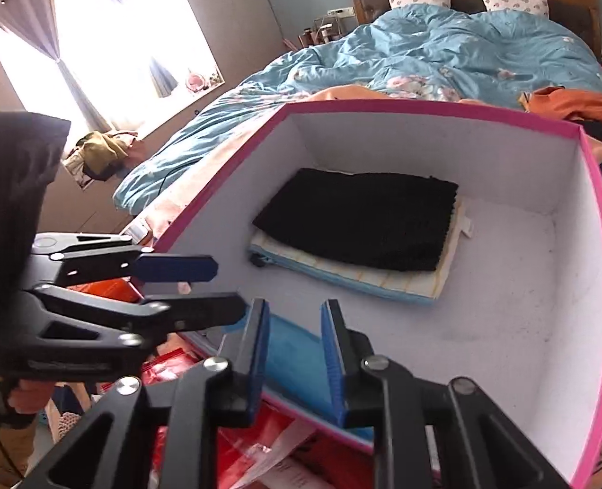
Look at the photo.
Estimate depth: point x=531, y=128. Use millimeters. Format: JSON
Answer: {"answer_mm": 160}
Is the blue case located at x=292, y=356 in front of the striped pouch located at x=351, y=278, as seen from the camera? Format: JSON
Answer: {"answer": true}
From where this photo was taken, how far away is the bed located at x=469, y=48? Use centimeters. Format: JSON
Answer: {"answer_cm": 74.5}
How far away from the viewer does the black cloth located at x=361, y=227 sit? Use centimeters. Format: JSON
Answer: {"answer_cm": 24.5}
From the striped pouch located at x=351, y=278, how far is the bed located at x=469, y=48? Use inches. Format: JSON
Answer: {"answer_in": 41.9}
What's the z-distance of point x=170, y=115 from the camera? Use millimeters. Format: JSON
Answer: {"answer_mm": 2001}
